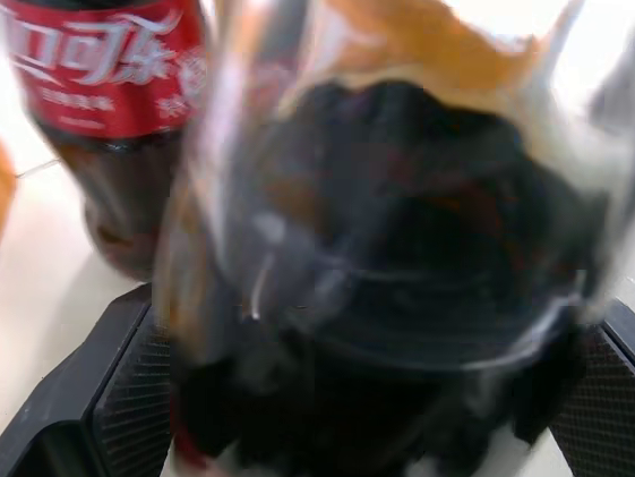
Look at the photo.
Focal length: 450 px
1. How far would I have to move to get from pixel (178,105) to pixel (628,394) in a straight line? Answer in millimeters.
Just about 126 mm.
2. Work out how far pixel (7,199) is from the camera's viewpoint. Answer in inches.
It's 7.9 in away.
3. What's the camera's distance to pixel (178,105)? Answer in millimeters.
Its depth is about 132 mm.
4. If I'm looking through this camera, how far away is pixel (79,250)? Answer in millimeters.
Roughly 191 mm.
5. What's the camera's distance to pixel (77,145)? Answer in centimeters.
13.6 cm or so.
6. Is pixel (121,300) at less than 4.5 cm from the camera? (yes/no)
No
